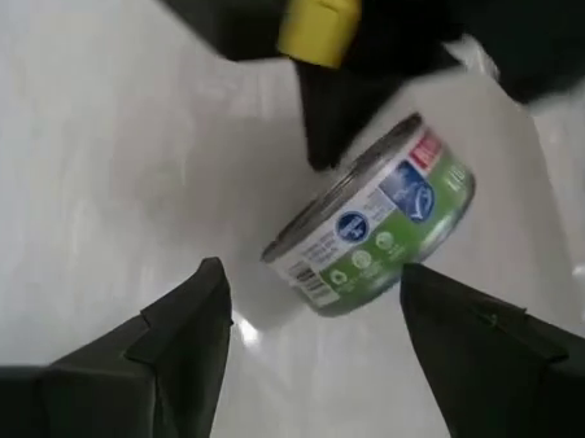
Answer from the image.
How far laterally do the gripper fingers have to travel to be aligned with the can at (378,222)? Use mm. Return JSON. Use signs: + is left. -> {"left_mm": -19}
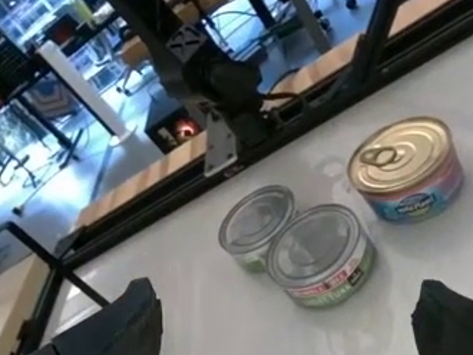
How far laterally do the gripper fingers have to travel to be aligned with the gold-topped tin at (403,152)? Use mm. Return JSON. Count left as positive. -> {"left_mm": -118}
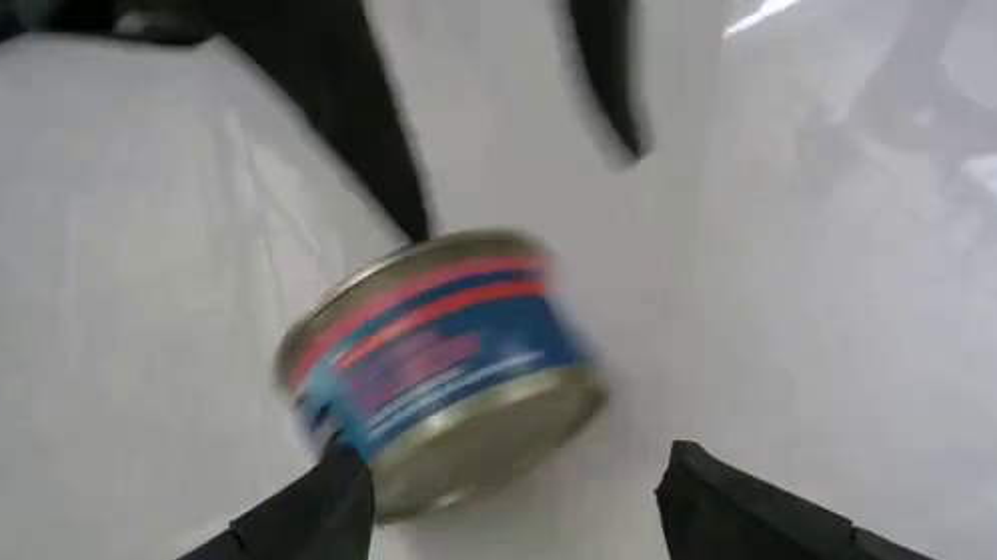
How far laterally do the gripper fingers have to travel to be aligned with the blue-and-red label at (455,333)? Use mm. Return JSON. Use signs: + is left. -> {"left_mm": 10}
